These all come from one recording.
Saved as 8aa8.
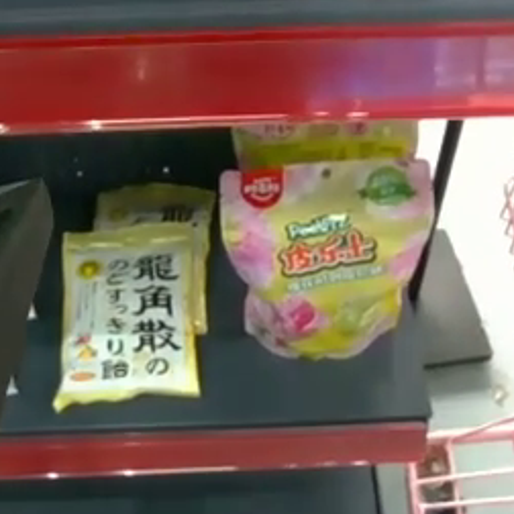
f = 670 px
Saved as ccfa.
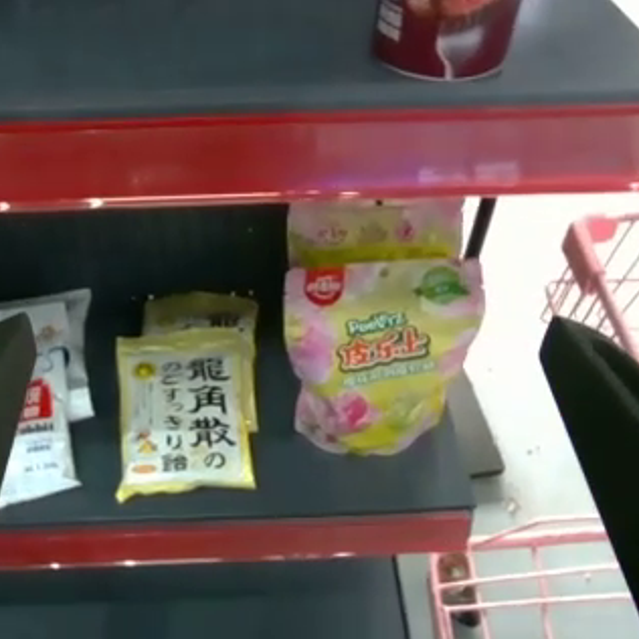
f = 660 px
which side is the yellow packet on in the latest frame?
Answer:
Left
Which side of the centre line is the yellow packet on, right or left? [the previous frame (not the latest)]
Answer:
Left
